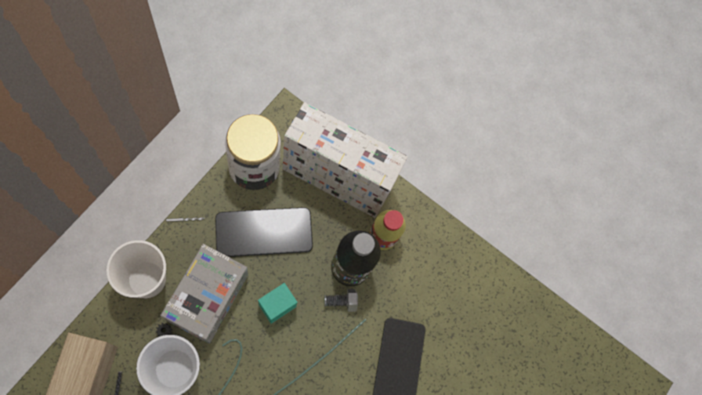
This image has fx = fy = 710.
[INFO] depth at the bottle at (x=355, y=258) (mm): 1027
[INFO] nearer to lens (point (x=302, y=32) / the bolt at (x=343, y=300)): bolt at (x=343, y=300)
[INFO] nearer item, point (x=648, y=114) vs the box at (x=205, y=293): box at (x=205, y=293)
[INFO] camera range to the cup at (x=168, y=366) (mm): 1092
